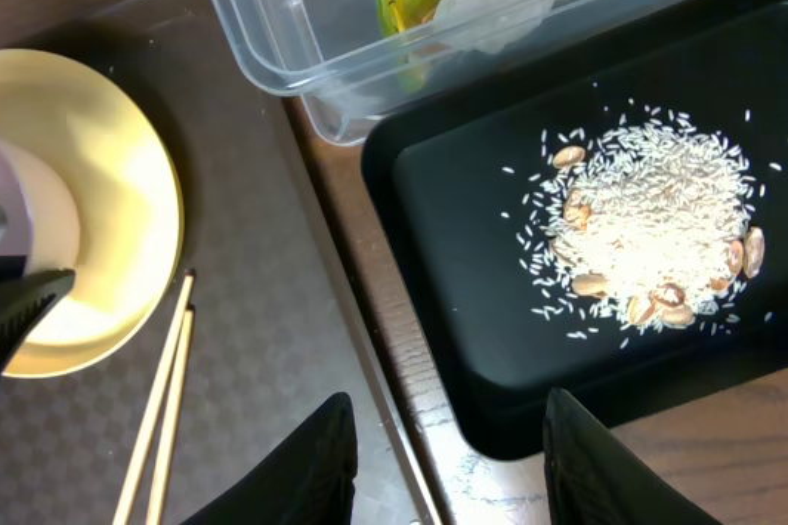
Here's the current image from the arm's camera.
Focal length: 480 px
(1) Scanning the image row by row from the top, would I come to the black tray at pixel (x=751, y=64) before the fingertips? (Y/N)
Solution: Y
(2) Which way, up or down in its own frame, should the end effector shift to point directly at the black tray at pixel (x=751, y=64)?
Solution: up
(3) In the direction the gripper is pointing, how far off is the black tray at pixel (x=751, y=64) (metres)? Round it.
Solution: 0.22 metres
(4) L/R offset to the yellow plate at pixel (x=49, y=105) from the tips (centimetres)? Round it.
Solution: 23 centimetres to the left
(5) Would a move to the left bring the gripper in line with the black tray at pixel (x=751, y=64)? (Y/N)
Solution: N
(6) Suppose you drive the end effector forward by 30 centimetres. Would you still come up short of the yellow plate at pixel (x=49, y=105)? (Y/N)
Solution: N
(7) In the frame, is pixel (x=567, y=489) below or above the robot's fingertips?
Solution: below
